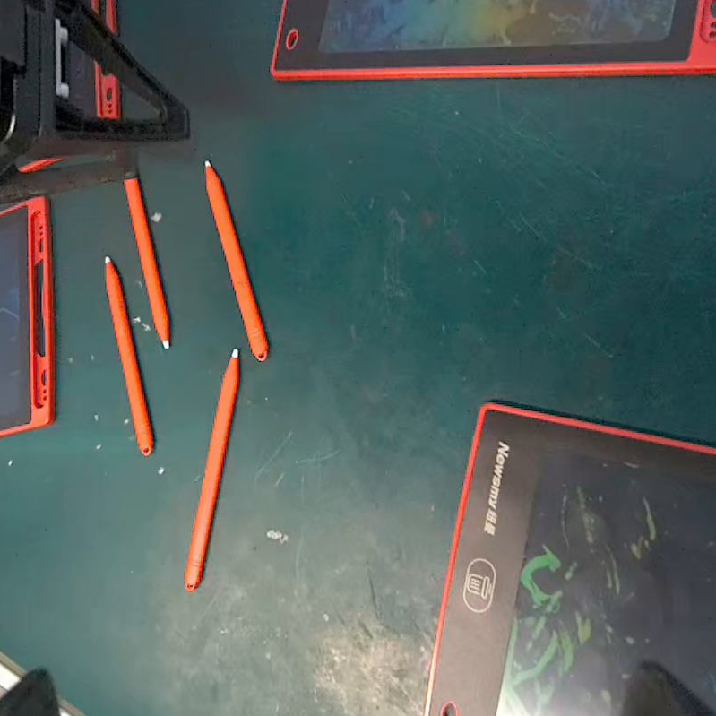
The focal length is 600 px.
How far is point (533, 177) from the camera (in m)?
0.280
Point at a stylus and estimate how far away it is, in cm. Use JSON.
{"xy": [216, 187], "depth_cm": 34.7}
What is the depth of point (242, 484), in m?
0.315
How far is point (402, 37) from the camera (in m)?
0.316
